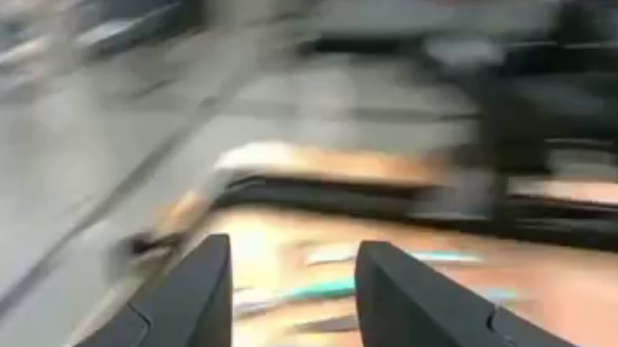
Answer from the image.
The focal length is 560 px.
### How far apart are the point at (483, 115) and the point at (61, 320) in real space, point to point? Use mm.
~1643 mm

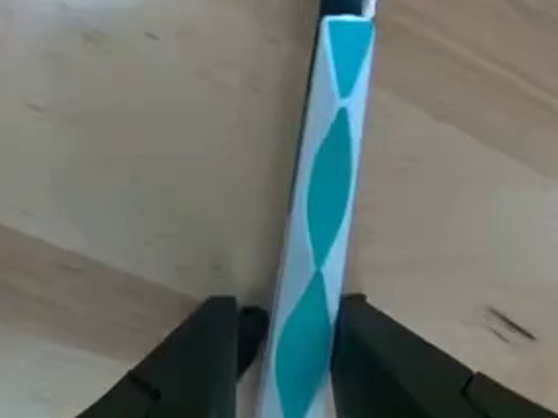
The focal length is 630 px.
### How far apart are the point at (127, 280) and the point at (10, 415) in real space, point to point? Use mm.
~39 mm

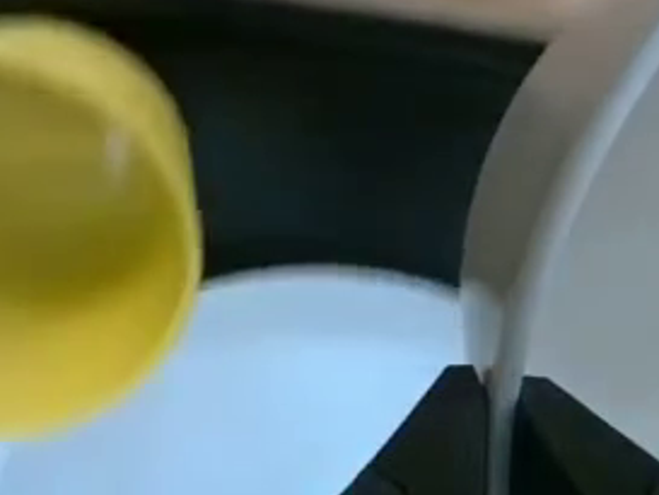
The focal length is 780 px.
### How far apart are the point at (286, 416) and the point at (13, 97) in real space, point to point? Use mm.
~153 mm

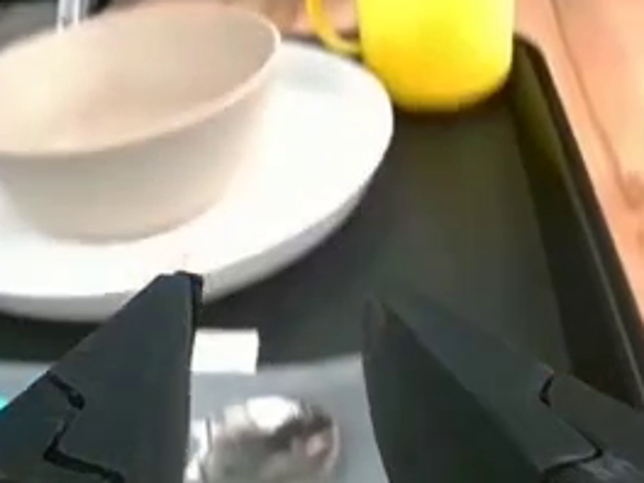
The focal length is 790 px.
### How far apart are the point at (154, 386) and the point at (189, 169) in real space, point to point? Use mm.
~277 mm

